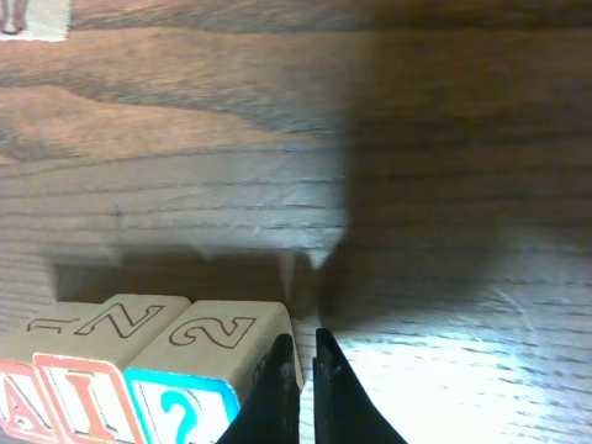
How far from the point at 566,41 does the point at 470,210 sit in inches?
1.29

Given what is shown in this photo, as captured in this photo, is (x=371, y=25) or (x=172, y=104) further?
(x=172, y=104)

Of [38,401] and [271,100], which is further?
[38,401]

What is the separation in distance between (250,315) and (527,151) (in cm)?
7.1

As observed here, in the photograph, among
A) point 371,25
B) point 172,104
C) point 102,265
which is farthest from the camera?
point 102,265

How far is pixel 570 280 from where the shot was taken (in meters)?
0.079

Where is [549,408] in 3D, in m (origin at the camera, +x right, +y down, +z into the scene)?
(0.057, 0.042, 0.089)

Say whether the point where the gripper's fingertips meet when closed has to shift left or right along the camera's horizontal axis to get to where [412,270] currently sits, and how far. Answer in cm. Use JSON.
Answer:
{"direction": "right", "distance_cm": 2.7}

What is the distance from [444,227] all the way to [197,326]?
0.064 meters

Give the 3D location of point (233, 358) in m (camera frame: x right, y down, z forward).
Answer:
(-0.014, 0.030, 0.087)

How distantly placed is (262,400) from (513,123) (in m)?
0.066

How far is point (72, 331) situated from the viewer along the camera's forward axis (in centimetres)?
11.1

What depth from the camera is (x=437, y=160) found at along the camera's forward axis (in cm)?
8.0

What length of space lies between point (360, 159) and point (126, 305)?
8.2cm

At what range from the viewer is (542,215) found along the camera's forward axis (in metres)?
0.077

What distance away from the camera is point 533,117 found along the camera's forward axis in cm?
7.2

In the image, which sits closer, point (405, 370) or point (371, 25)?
point (371, 25)

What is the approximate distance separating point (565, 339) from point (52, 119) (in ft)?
0.452

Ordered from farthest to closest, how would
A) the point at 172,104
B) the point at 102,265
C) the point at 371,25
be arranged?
the point at 102,265 → the point at 172,104 → the point at 371,25

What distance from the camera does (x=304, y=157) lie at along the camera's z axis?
89 millimetres

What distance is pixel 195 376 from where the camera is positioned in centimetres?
8.5

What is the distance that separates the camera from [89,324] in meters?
0.113

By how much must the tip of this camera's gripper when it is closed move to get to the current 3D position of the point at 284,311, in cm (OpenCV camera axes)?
(-0.2, -1.1, 0.8)

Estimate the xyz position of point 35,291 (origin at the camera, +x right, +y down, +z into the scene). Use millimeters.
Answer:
(-93, 25, 140)

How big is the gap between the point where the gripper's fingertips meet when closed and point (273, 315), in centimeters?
1.3

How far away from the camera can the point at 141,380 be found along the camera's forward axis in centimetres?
9.1

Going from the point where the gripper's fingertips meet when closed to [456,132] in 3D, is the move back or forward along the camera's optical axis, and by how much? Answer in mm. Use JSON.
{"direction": "back", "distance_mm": 18}
